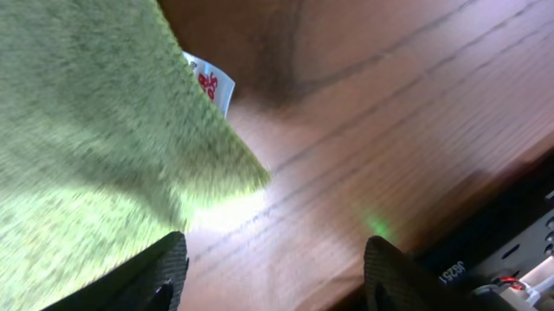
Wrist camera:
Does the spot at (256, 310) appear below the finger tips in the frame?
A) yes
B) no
A) yes
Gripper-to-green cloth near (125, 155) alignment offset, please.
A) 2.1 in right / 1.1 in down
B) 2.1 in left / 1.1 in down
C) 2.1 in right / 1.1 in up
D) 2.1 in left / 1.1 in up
D) 2.1 in left / 1.1 in up
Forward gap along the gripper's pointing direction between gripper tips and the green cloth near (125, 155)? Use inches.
0.8 in
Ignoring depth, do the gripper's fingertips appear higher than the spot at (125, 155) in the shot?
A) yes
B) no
B) no
